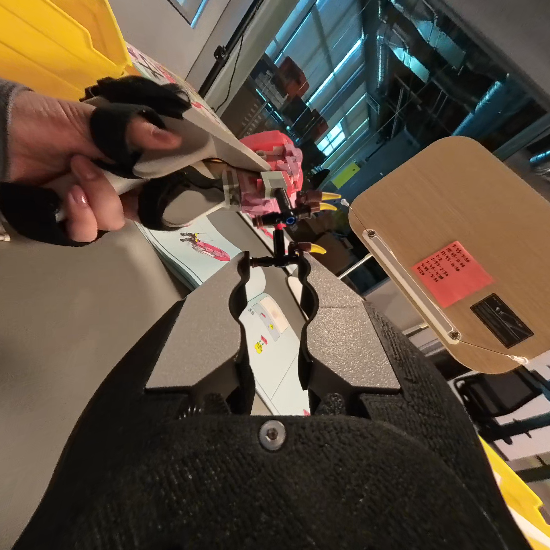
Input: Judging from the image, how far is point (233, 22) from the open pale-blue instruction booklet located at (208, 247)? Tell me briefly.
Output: 361.6cm
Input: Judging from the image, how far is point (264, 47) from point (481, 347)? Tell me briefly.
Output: 388.4cm
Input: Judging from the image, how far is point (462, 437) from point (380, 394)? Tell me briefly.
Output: 1.8cm
